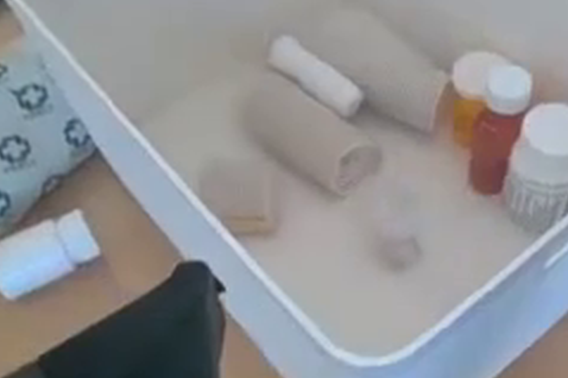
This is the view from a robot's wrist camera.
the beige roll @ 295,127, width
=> Approximately 0.050 meters.
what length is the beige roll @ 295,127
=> Approximately 0.109 meters.
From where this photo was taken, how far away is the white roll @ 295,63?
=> Approximately 0.603 meters.
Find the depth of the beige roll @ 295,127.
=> Approximately 0.575 meters.
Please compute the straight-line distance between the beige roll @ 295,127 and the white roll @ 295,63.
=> Approximately 0.059 meters.
